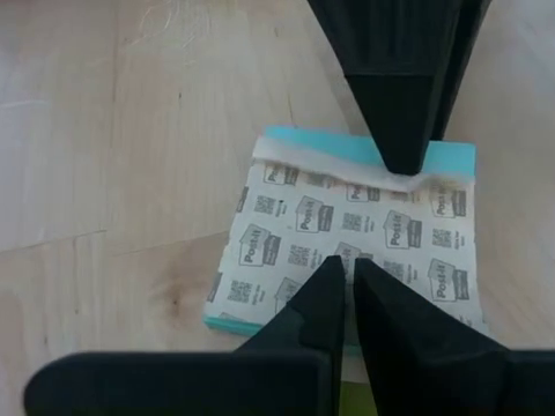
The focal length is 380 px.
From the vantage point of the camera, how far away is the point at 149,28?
147mm

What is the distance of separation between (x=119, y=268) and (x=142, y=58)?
8.0 centimetres

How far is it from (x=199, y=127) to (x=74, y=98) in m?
0.045

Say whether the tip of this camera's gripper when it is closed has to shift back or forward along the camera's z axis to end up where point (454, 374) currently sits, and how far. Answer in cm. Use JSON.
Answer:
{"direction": "back", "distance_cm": 6.4}

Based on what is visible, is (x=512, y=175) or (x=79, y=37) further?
(x=79, y=37)

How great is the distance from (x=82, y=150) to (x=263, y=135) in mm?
54

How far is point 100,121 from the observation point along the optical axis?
12.3 cm

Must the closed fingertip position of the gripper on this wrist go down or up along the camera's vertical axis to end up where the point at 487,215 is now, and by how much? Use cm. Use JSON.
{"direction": "up", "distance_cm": 1.8}

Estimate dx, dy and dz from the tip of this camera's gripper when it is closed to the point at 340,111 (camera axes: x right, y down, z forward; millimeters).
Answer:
(-1, -51, 12)

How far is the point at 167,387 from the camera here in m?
0.037

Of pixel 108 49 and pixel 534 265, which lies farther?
pixel 108 49

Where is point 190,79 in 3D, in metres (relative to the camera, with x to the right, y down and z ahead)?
(-0.029, -0.044, 0.131)

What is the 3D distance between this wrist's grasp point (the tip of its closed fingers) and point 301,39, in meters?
0.089

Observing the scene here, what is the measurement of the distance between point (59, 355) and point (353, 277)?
0.230ft

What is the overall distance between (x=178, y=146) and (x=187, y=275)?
0.042 meters

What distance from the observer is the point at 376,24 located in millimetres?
93

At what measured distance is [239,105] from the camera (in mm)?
123

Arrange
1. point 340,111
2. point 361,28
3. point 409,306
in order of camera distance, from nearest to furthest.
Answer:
point 409,306 → point 361,28 → point 340,111

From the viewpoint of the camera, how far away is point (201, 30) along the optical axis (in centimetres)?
14.5

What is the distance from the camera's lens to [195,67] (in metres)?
0.134

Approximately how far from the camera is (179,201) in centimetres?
10.5

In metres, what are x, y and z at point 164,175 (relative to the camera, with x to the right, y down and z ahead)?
(-0.032, -0.009, 0.110)

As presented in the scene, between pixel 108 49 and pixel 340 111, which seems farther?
pixel 108 49

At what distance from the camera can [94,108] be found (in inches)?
4.97

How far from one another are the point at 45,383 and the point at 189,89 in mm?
106

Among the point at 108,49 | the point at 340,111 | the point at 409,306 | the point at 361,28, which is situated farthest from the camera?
the point at 108,49

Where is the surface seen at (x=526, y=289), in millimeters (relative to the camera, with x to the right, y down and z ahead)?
(61, 20, 85)
